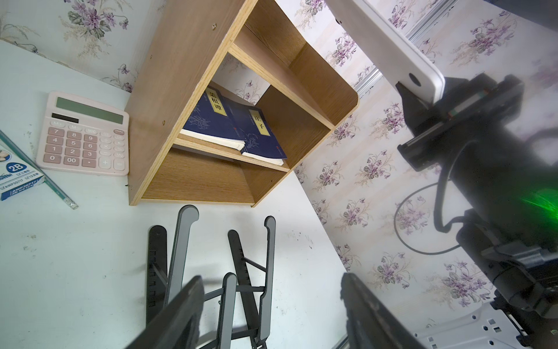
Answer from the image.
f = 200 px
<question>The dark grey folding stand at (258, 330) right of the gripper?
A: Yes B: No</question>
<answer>B</answer>
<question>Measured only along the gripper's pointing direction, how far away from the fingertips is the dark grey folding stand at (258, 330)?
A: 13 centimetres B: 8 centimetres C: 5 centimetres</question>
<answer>A</answer>
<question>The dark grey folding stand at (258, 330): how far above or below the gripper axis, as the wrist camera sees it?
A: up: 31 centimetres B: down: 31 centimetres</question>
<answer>B</answer>
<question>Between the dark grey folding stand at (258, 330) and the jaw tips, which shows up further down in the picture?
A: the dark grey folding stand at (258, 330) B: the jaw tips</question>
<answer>A</answer>
